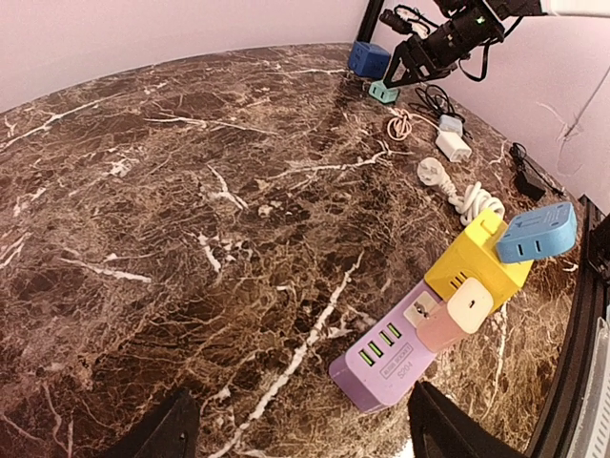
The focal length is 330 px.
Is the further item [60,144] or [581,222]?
[581,222]

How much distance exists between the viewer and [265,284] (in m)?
0.254

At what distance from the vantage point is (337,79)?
0.558 meters

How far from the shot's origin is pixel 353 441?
0.187 meters

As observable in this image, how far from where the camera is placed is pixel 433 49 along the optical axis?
0.409 m

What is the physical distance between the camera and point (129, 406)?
0.556 feet

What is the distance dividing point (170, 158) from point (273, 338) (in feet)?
0.709

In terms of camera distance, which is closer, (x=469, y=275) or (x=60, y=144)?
(x=469, y=275)

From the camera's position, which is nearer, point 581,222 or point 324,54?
point 581,222

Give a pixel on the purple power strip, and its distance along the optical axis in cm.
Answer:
(400,347), 20.6 cm

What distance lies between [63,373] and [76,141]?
0.264 m

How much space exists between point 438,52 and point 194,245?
430mm

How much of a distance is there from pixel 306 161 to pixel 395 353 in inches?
9.31

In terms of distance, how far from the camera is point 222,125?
1.249 ft

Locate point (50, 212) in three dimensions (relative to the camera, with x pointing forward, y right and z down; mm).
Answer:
(245, -231, -17)

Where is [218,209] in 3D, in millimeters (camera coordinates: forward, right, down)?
(293, -72, -19)

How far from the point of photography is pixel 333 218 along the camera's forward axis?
12.47 inches

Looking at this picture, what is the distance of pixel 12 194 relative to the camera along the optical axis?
0.803 ft
